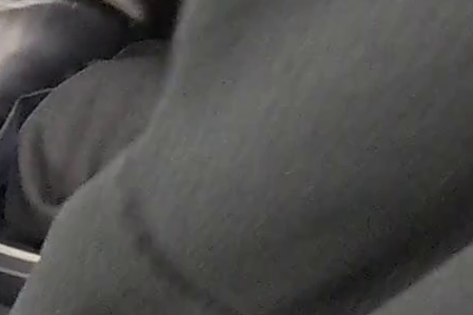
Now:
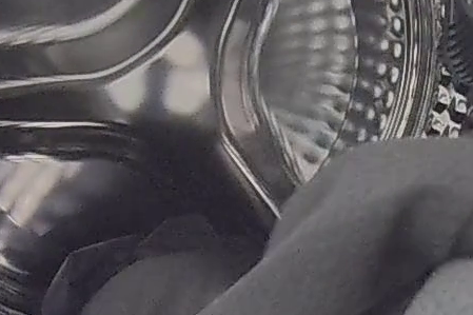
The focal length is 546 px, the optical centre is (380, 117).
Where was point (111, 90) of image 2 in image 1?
out of view
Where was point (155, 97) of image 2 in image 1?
out of view
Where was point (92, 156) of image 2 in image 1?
out of view
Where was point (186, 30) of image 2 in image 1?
out of view
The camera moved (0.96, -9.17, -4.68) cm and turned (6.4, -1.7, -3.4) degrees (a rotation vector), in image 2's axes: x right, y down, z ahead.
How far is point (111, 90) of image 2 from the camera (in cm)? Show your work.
Match in image 1: out of view, so can't triangulate
Estimated depth: about 39.9 cm
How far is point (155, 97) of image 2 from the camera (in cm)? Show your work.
Match in image 1: out of view, so can't triangulate
Estimated depth: about 41.7 cm
